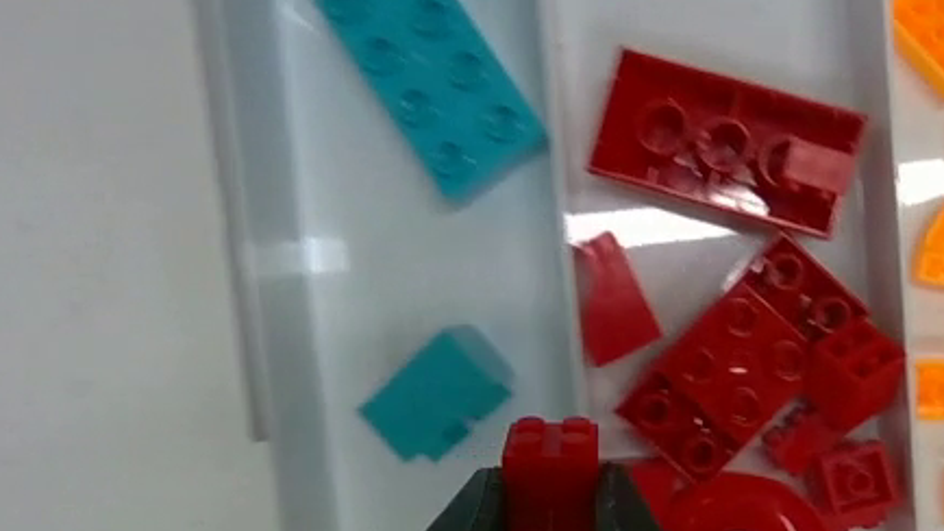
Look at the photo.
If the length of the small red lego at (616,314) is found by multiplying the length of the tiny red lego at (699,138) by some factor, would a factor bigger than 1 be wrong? yes
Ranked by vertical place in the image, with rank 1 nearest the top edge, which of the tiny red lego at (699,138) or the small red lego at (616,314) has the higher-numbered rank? the small red lego
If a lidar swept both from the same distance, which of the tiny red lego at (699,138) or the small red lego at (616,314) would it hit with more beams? the tiny red lego
